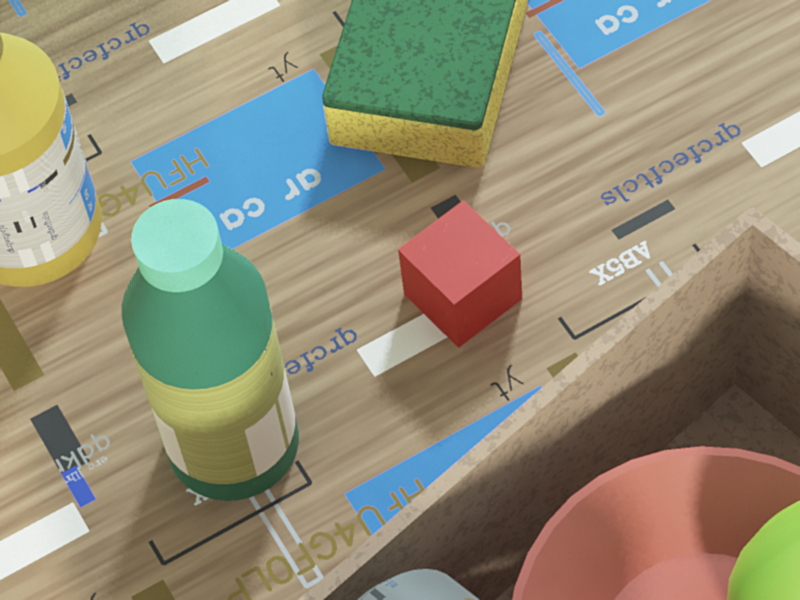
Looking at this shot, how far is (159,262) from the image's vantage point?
2.598 ft

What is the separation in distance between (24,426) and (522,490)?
22.7 centimetres

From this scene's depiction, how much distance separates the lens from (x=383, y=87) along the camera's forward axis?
0.97m

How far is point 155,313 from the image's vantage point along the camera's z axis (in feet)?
2.67

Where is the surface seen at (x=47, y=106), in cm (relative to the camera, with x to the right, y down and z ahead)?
(-13.7, -7.5, 90.0)

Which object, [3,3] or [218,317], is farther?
[3,3]

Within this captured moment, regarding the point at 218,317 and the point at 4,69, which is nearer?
the point at 218,317

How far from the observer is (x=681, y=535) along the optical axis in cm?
80.4

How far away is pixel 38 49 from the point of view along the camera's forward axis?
91.5 cm

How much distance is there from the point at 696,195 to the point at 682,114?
1.66 inches

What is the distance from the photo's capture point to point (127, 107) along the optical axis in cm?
101.8

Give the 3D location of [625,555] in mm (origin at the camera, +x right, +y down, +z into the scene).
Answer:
(78, 88, 798)

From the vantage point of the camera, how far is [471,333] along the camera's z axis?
0.94 metres

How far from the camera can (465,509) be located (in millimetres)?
799

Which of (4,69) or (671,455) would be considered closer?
(671,455)

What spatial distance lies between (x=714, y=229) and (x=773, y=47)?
99 mm

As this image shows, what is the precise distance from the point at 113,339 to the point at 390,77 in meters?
0.16
